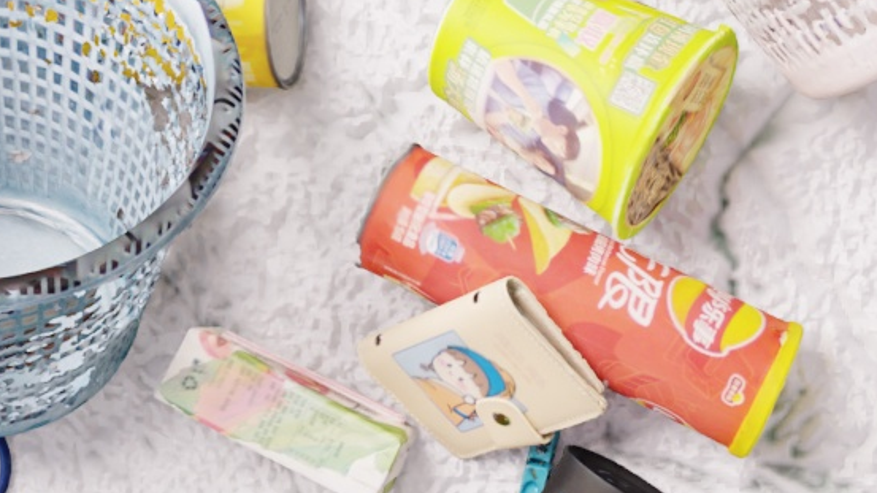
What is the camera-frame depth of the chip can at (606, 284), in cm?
71.3
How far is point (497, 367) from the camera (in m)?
0.694
